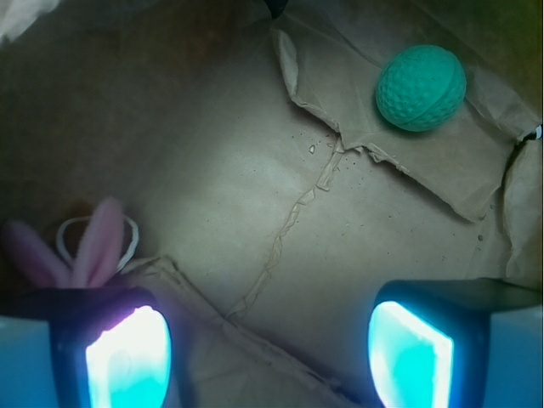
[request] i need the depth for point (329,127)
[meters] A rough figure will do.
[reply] 0.15
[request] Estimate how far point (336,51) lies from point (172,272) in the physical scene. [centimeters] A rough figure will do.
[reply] 15
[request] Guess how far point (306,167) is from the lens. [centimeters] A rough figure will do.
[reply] 15
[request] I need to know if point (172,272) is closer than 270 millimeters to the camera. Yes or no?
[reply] Yes
